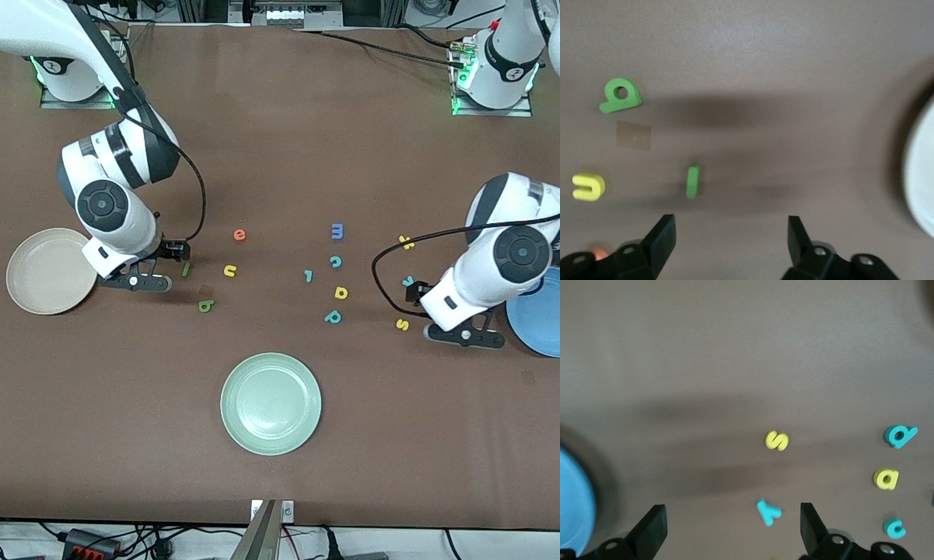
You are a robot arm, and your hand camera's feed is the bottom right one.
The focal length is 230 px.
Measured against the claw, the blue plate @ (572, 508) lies left.
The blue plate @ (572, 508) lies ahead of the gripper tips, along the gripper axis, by 0.103 m.
